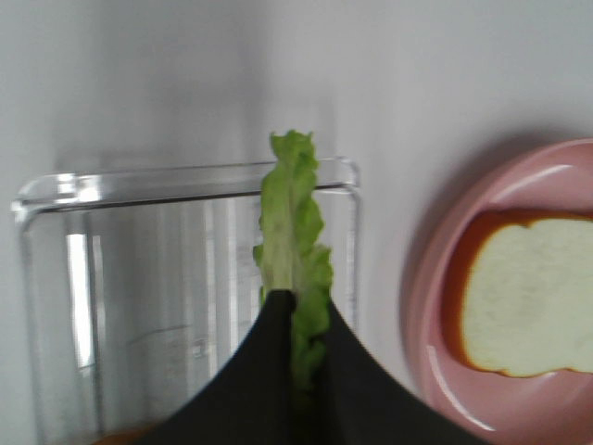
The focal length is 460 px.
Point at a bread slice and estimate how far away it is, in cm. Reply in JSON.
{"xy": [517, 297], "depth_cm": 27.0}
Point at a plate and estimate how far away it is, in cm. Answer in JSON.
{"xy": [542, 410], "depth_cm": 31.5}
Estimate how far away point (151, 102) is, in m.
0.215
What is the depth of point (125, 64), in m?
0.210
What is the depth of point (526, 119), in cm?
28.3
